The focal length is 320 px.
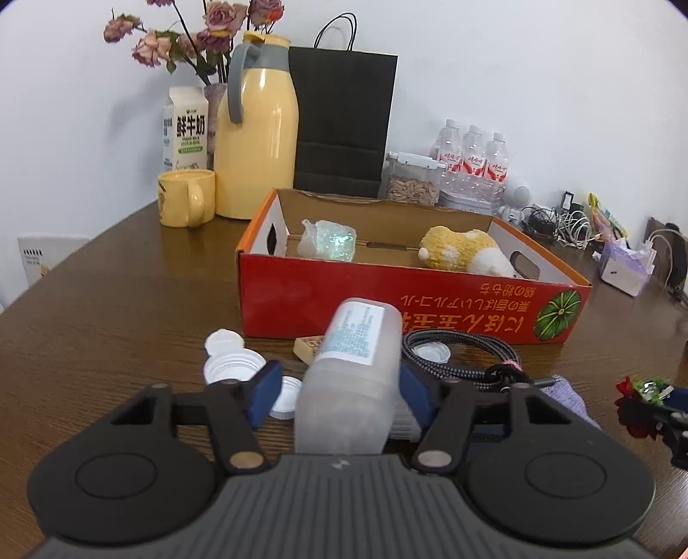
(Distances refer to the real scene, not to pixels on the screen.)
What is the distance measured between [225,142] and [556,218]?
793mm

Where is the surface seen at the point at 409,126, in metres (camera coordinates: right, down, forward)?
(0.156, -0.373, 0.665)

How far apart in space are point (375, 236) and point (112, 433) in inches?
16.52

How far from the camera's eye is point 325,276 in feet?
0.712

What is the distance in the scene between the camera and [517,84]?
0.600 m

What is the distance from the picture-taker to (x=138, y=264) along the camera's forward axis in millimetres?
329

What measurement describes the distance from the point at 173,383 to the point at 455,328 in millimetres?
219

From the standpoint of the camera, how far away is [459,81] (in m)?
0.608

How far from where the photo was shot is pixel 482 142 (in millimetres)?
664

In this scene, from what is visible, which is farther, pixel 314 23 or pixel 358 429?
pixel 314 23

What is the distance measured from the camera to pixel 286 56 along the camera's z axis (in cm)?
42.3

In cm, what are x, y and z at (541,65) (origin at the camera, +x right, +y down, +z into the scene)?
(52.4, -58.3, 56.6)

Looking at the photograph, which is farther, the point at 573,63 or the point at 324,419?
the point at 573,63

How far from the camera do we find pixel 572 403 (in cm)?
18.4

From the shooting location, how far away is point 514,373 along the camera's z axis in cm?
15.3

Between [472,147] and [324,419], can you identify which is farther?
[472,147]

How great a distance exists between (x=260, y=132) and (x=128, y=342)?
1.181 ft

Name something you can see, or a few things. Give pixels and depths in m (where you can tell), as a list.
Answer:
- jug (258, 129): 0.432 m
- yellow plush toy (460, 250): 0.369 m
- small tan block (308, 346)
- red cardboard box (287, 297): 0.225 m
- braided cable (465, 357)
- frosted plastic container (353, 370): 0.134 m
